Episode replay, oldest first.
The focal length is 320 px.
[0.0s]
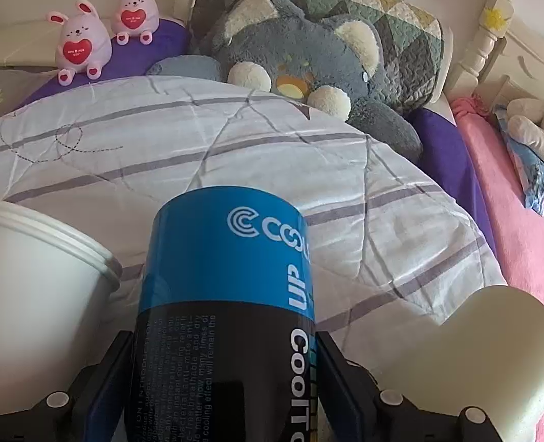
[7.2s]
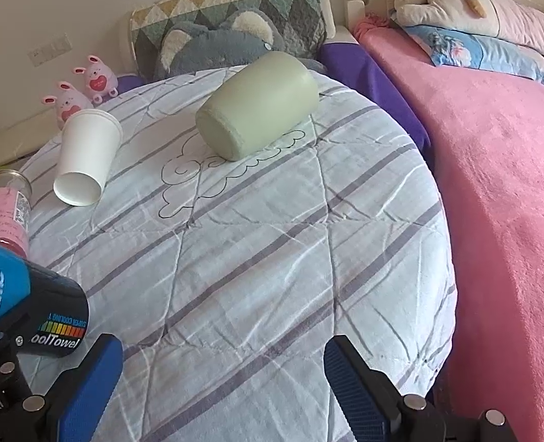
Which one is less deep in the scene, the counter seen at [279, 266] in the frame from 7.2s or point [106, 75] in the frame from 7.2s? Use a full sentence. From the camera's viewpoint, the closer of the counter seen at [279, 266] in the frame from 7.2s and point [106, 75] in the frame from 7.2s is the counter seen at [279, 266] in the frame from 7.2s.
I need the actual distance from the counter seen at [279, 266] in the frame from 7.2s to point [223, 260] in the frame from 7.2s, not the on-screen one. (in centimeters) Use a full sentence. The distance separating the counter seen at [279, 266] in the frame from 7.2s and point [223, 260] in the frame from 7.2s is roughly 3.9 cm.
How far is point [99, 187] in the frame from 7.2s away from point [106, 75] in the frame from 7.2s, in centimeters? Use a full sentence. From point [99, 187] in the frame from 7.2s to point [106, 75] in the frame from 7.2s it is 78.2 cm.
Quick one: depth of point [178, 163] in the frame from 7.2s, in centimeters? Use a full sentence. The picture puts point [178, 163] in the frame from 7.2s at a depth of 30.1 cm.
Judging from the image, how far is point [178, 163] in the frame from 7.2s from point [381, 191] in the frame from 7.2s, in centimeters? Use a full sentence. Point [178, 163] in the frame from 7.2s and point [381, 191] in the frame from 7.2s sit about 19.2 cm from each other.
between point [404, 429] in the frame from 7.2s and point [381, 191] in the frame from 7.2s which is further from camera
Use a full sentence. Of point [404, 429] in the frame from 7.2s and point [381, 191] in the frame from 7.2s, the one farther from the camera is point [381, 191] in the frame from 7.2s.
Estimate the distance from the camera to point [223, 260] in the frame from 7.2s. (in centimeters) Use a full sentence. The camera is separated from point [223, 260] in the frame from 7.2s by 21.3 cm.
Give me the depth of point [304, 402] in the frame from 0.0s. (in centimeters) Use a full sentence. The range from the camera to point [304, 402] in the frame from 0.0s is 7.6 cm.
